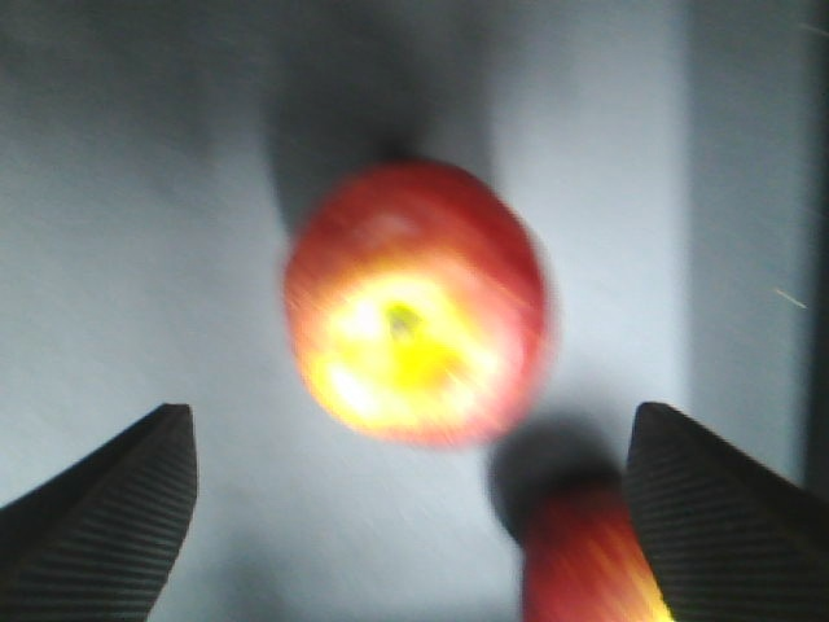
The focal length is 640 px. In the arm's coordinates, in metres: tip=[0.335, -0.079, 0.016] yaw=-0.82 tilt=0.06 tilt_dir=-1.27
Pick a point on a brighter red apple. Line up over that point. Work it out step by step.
Brighter red apple: pixel (416, 301)
Going straight down, the gripper lands at: (404, 365)
Gap right in the picture ≈ 0.002 m
Gap up in the picture ≈ 0.016 m
Picture right, in the arm's axes = (cos(yaw), sin(yaw)) = (cos(-0.82), sin(-0.82)) = (0.682, -0.731)
Picture up, in the arm's axes = (-sin(yaw), cos(yaw)) = (0.731, 0.682)
Move = gap right × picture right + gap up × picture up = 0.002 × (0.682, -0.731) + 0.016 × (0.731, 0.682) = (0.013, 0.009) m
New position = tip + move = (0.335, -0.079) + (0.013, 0.009) = (0.348, -0.070) m
Length of the move = √(0.013² + 0.009²) = 0.016 m
Lined up already (within 0.02 m)? 0.016 < 0.02, so yes
